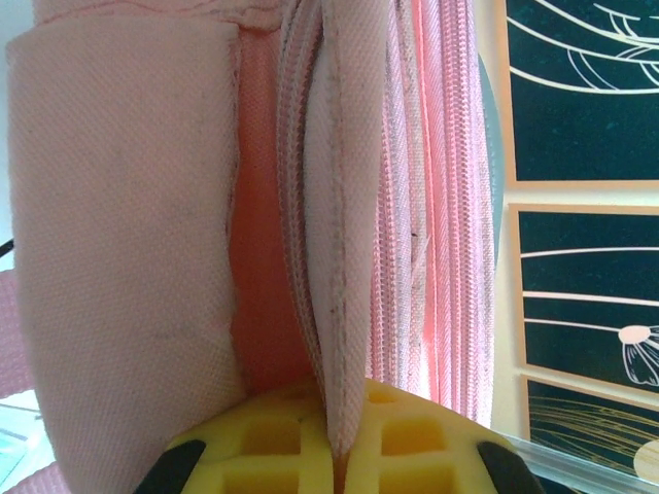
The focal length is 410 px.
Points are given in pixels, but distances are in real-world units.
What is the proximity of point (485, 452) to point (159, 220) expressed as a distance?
0.210ft

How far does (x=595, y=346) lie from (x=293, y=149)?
2.171 feet

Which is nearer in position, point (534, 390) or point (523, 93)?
point (523, 93)

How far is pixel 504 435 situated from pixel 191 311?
0.952 metres

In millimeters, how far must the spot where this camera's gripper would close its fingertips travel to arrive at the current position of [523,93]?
428

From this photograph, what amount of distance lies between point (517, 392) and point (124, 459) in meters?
0.799

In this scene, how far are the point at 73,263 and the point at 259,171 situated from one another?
0.036 m

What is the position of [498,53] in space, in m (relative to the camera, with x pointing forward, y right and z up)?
(0.404, 0.171, 0.197)

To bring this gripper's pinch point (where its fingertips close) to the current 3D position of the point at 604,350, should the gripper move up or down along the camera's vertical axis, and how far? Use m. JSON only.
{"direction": "down", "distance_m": 0.111}

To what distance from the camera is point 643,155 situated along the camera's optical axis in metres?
0.400

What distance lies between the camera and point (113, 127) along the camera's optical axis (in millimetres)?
66

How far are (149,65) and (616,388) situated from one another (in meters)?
0.758

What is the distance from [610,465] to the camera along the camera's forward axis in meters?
0.735

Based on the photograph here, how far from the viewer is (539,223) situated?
1.651ft

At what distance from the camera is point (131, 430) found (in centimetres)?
7.1

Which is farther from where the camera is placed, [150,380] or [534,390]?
[534,390]

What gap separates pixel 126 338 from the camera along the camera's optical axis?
0.069m

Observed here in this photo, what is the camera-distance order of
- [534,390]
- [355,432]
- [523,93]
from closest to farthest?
1. [355,432]
2. [523,93]
3. [534,390]

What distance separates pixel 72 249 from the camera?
66mm

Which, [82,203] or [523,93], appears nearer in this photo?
[82,203]

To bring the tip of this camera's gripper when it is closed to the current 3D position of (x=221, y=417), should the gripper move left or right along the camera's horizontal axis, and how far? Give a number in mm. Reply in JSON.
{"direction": "left", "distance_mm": 20}

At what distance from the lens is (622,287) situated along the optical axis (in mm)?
502

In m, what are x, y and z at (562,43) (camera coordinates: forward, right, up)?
(0.374, 0.218, 0.191)

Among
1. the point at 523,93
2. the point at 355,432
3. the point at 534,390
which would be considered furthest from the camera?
the point at 534,390

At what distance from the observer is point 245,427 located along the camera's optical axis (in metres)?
0.070

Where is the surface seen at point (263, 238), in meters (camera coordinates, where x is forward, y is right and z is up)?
(0.080, -0.013, 0.002)

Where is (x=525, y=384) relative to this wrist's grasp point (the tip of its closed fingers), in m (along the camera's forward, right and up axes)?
(0.617, 0.347, -0.203)
